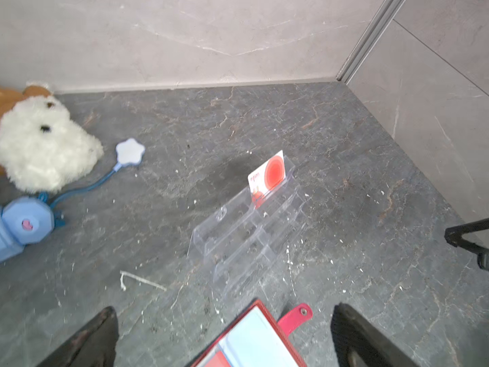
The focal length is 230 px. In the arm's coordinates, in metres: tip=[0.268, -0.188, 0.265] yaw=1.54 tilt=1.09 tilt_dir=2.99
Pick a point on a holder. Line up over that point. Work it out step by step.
Holder: at (241, 365)
Spot straight below the gripper: (183, 351)
Offset right in the picture ≈ 0.075 m
Offset up in the picture ≈ -0.015 m
Picture right, in the arm's axes = (cos(yaw), sin(yaw)) = (cos(1.54), sin(1.54)) = (0.031, 1.000)
Picture up, in the arm's axes = (-sin(yaw), cos(yaw)) = (-1.000, 0.031)
Move = offset right × picture right + offset up × picture up = 0.075 × (0.031, 1.000) + (-0.015) × (-1.000, 0.031) = (0.017, 0.075) m
New position = tip + move = (0.268, -0.188) + (0.017, 0.075) = (0.285, -0.113) m
Distance to move = √(0.017² + 0.075²) = 0.077 m
Lined up before the move (within 0.02 m)? 0.077 ≥ 0.02, so no
